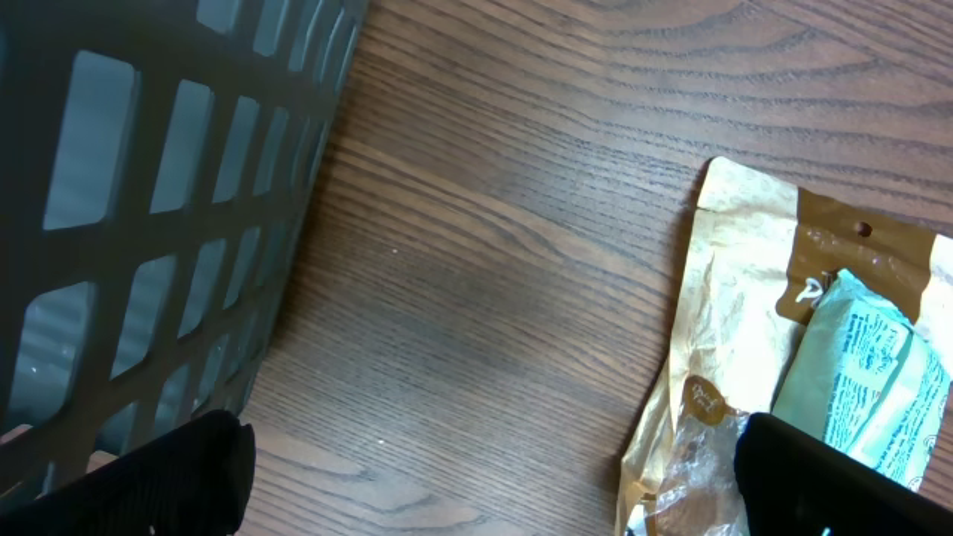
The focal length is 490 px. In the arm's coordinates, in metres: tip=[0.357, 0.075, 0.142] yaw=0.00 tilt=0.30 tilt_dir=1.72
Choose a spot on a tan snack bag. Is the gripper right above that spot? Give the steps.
Tan snack bag: pixel (779, 235)
Where the gripper would land: (490, 287)
Offset right in the image ≈ 0.130 m
Offset up in the image ≈ 0.030 m
Image right, in the arm's axes = (cos(yaw), sin(yaw)) = (cos(0.00), sin(0.00)) = (1.000, 0.000)
Image up, in the arm's axes = (-sin(yaw), cos(yaw)) = (0.000, 1.000)
Move = offset right × image right + offset up × image up = 0.130 × (1.000, 0.000) + 0.030 × (0.000, 1.000) = (0.130, 0.030) m
Target = tip + move = (0.357, 0.075) + (0.130, 0.030) = (0.487, 0.105) m
Length of the move = √(0.130² + 0.030²) = 0.133 m
Lined up (within 0.02 m)? 0.133 ≥ 0.02, so no
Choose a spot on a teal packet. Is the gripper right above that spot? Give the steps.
Teal packet: pixel (861, 396)
Where the gripper would land: (490, 287)
Offset right in the image ≈ 0.152 m
Offset up in the image ≈ -0.032 m
Image right, in the arm's axes = (cos(yaw), sin(yaw)) = (cos(0.00), sin(0.00)) = (1.000, 0.000)
Image up, in the arm's axes = (-sin(yaw), cos(yaw)) = (0.000, 1.000)
Move = offset right × image right + offset up × image up = 0.152 × (1.000, 0.000) + (-0.032) × (0.000, 1.000) = (0.152, -0.032) m
Target = tip + move = (0.357, 0.075) + (0.152, -0.032) = (0.509, 0.043) m
Length of the move = √(0.152² + (-0.032)²) = 0.155 m
Lined up (within 0.02 m)? 0.155 ≥ 0.02, so no
